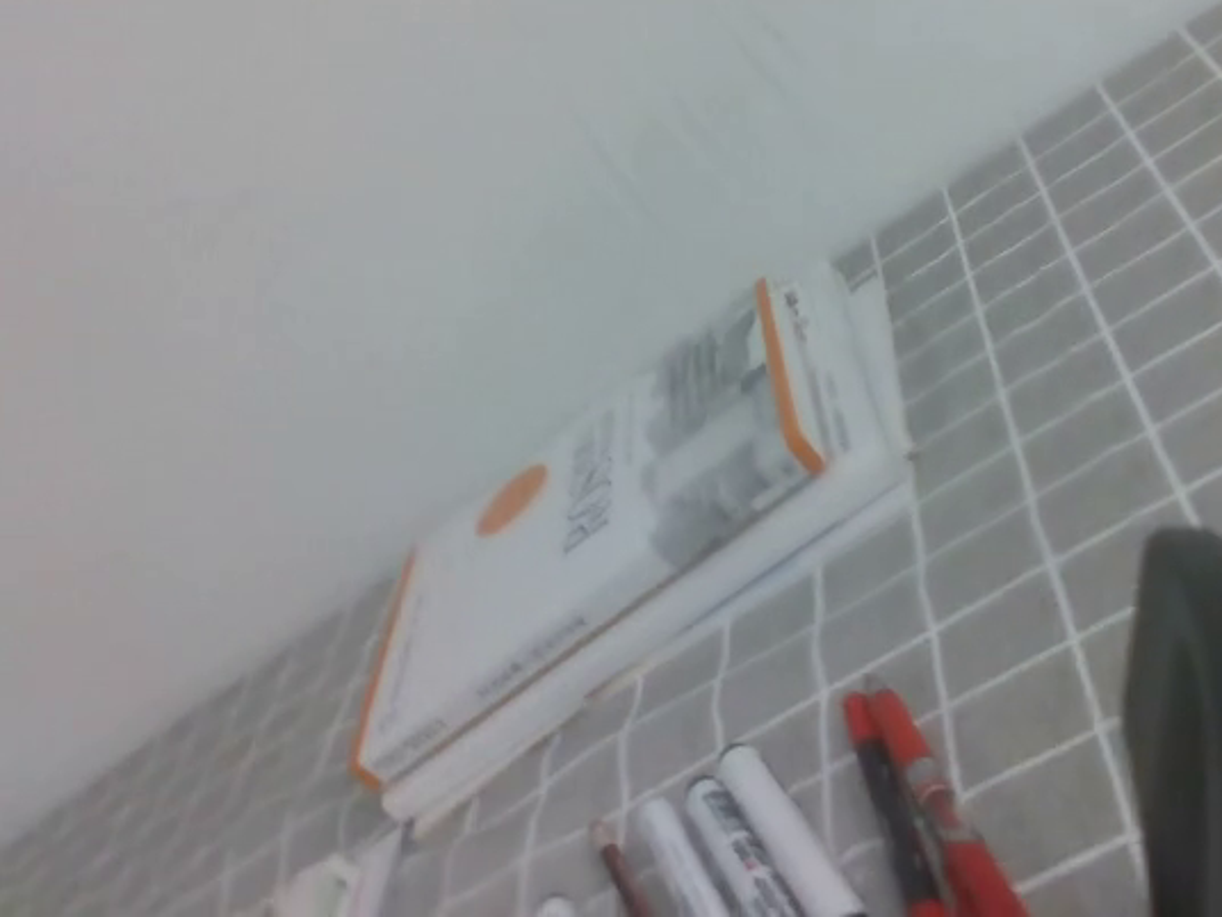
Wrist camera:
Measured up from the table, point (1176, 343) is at 0 inches.
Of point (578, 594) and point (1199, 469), point (578, 594) is higher.
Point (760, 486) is 1 inch above the table.
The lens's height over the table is 11 inches.
